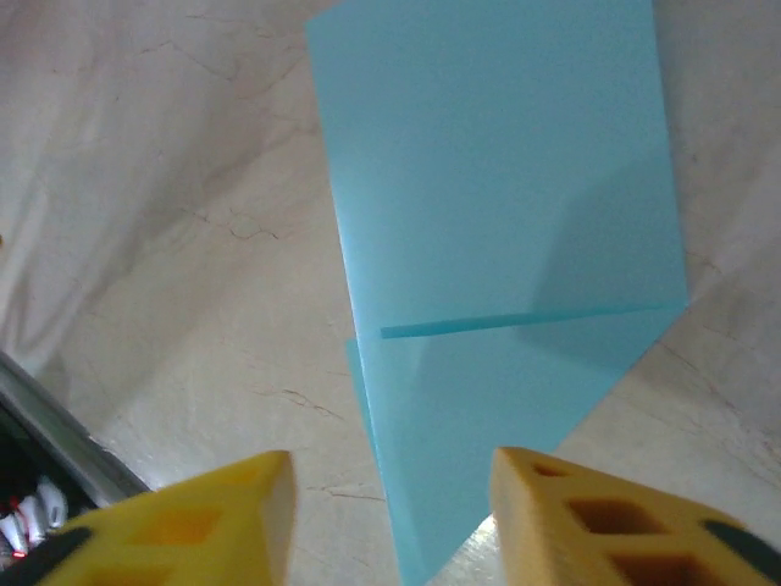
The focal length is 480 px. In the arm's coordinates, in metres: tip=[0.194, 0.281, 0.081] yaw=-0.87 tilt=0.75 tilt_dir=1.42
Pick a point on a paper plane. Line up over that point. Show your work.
Paper plane: pixel (500, 206)
Where the gripper would land: (497, 423)
Gap right in the image ≈ 0.005 m
Gap up in the image ≈ 0.064 m
Image right, in the arm's axes = (cos(yaw), sin(yaw)) = (cos(-0.87), sin(-0.87)) = (0.645, -0.764)
Image up, in the arm's axes = (-sin(yaw), cos(yaw)) = (0.764, 0.645)
Move = gap right × image right + gap up × image up = 0.005 × (0.645, -0.764) + 0.064 × (0.764, 0.645) = (0.052, 0.037) m
Target = tip + move = (0.194, 0.281) + (0.052, 0.037) = (0.246, 0.318) m
Length of the move = √(0.052² + 0.037²) = 0.064 m
Lined up before moving (within 0.02 m)? 0.064 ≥ 0.02, so no
